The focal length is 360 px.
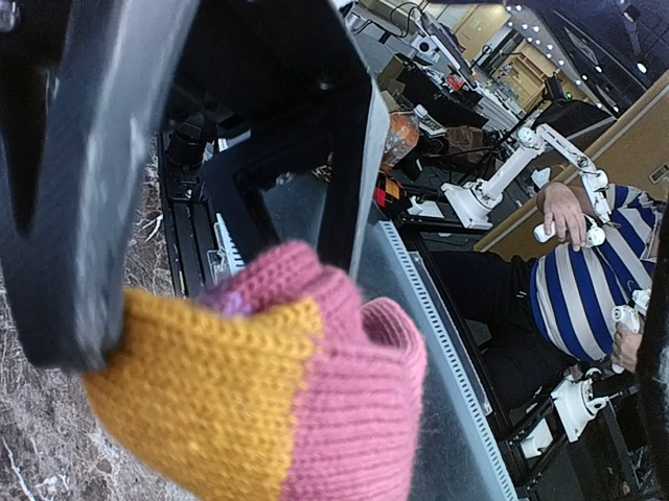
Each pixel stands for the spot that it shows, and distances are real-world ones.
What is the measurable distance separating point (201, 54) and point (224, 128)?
4.6cm

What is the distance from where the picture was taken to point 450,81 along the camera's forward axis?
3.433 meters

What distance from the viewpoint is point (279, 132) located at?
0.115 meters

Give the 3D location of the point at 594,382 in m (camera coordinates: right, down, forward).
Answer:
(0.682, 0.332, 0.692)

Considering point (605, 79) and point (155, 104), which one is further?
point (605, 79)

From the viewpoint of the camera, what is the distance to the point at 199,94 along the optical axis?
0.101 m

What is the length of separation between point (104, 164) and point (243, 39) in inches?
2.80

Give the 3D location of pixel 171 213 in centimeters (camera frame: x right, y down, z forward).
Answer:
(-23.8, -6.0, 51.9)

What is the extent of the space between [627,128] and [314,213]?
6.498 ft

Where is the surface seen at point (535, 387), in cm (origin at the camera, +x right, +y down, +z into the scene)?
(53.5, 34.7, 76.3)

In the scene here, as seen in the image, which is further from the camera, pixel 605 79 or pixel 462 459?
pixel 605 79

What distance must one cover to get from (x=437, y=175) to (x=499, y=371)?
2.522m

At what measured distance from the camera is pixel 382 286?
0.666 meters

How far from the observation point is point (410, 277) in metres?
0.727

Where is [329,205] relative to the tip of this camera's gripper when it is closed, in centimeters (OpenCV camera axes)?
(-0.1, -6.7, 0.7)

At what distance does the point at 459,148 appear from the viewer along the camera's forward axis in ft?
10.712

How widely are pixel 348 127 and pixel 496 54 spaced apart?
5891mm

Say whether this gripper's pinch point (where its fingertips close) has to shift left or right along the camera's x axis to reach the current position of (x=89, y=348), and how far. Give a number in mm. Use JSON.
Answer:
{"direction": "left", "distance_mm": 27}

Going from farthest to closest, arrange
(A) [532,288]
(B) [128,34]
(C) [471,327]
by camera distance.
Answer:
(C) [471,327] → (A) [532,288] → (B) [128,34]

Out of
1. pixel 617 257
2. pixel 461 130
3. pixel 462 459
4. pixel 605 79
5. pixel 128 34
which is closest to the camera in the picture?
pixel 128 34

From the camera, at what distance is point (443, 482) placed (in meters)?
0.475

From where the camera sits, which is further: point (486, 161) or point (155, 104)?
point (486, 161)

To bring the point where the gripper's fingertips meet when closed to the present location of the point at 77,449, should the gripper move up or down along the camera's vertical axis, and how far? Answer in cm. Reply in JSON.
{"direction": "down", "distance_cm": 15.6}

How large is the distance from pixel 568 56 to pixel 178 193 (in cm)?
645.6

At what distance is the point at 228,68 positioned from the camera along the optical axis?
0.305 feet

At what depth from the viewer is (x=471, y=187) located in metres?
0.954

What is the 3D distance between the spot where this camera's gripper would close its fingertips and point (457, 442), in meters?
0.571
